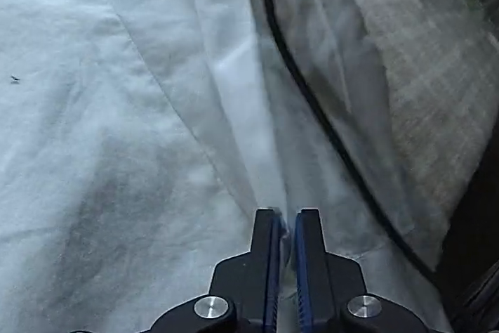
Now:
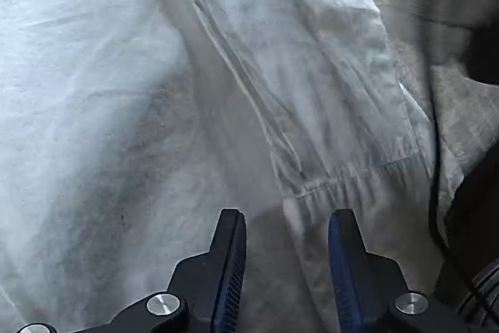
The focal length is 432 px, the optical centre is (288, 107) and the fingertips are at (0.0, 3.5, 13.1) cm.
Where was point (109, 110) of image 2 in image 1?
[19, 260]
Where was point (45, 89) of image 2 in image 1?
out of view
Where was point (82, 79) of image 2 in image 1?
out of view
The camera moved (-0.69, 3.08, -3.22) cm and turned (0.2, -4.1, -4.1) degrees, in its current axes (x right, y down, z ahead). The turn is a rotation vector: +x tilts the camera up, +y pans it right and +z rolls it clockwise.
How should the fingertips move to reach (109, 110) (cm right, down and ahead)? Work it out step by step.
In image 1: (19, 260)
Lens distortion: too large to triangulate
Depth ≈ 12.0 cm
Right of the camera ≈ -5.3 cm
Down from the camera ≈ 0.1 cm
From the fingertips = (right, down, depth) − fingertips = (-5.3, 0.1, 12.0) − (0.0, 3.5, 13.1) = (-5.3, -3.4, -1.1) cm
Between the fingers? no
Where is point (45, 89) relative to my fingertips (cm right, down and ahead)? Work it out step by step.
In image 1: out of view, so can't triangulate
Depth ≈ 11.1 cm
Right of the camera ≈ -7.1 cm
Down from the camera ≈ -0.5 cm
From the fingertips = (right, down, depth) − fingertips = (-7.1, -0.5, 11.1) − (0.0, 3.5, 13.1) = (-7.1, -4.0, -2.0) cm
Between the fingers? no
